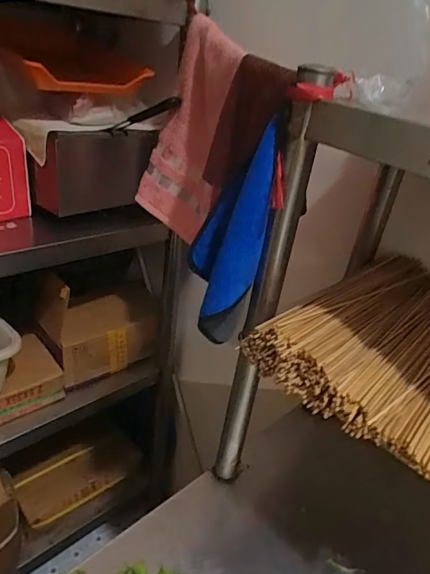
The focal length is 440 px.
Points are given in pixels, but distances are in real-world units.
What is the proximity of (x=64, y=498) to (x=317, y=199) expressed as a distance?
3.155ft

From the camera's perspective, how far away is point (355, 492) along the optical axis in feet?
2.193

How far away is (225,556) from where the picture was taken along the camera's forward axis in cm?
62.1

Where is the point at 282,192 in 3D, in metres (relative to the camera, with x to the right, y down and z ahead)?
(0.073, -0.101, 0.468)

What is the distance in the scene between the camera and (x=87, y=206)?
2.557ft

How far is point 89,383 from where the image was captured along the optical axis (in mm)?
1003

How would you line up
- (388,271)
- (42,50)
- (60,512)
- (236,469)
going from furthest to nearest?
(60,512) > (236,469) > (388,271) > (42,50)

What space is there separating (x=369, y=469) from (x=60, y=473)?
2.707 ft

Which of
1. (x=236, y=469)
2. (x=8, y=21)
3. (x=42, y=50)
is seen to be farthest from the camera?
(x=236, y=469)

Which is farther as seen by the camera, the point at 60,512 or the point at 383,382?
the point at 60,512

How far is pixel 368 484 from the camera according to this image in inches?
26.42

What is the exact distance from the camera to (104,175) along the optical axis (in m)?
0.741

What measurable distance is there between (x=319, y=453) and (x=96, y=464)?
0.690 metres

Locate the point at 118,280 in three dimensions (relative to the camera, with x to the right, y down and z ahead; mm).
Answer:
(-218, -15, 981)

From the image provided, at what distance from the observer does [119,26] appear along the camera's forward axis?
0.467m

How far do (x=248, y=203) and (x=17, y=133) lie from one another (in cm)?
39.4

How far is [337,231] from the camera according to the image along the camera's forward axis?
0.701 m

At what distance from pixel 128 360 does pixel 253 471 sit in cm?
45.7

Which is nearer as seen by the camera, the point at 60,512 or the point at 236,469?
the point at 236,469

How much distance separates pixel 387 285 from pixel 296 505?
0.363 metres

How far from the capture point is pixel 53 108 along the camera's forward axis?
0.641 metres

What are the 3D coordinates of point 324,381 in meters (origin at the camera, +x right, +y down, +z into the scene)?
(0.113, 0.098, 0.453)

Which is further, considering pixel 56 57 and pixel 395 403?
pixel 56 57
